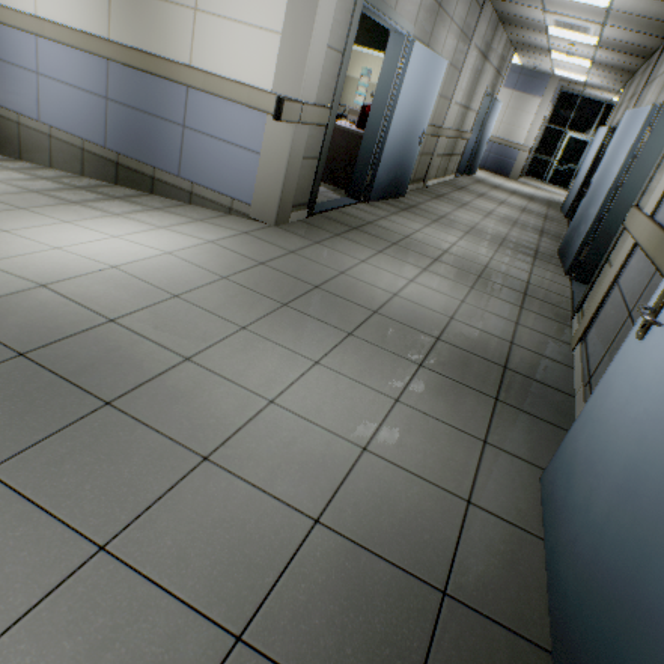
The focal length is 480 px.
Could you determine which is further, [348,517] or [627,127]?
[627,127]

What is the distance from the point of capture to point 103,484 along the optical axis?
1.67 meters

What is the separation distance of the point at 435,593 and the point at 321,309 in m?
2.11

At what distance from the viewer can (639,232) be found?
3369 mm

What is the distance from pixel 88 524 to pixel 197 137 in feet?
14.0

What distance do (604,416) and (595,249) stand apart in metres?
4.72

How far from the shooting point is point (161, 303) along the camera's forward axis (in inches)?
114

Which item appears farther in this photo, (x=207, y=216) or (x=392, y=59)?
(x=392, y=59)

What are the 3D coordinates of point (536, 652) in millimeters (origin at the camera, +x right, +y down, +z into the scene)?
(658, 1031, 1504)

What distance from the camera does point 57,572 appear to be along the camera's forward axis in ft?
4.47

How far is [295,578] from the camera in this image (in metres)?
1.53

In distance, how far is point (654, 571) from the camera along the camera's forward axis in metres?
1.16

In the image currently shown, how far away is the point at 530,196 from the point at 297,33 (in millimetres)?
11450

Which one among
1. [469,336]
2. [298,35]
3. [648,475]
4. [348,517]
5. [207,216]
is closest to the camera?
[648,475]

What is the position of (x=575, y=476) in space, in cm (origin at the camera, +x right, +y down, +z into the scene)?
(96, 57, 185)

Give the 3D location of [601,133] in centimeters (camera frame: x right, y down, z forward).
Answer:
(612, -449, 1095)

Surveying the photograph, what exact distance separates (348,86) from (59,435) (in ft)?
51.1

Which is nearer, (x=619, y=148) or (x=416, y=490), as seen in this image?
(x=416, y=490)

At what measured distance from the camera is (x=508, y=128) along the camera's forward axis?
54.4ft

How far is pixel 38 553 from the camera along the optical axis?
1400mm

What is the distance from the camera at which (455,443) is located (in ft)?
7.84

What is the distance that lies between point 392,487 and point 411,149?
651 centimetres

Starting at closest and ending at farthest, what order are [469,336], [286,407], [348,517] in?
1. [348,517]
2. [286,407]
3. [469,336]
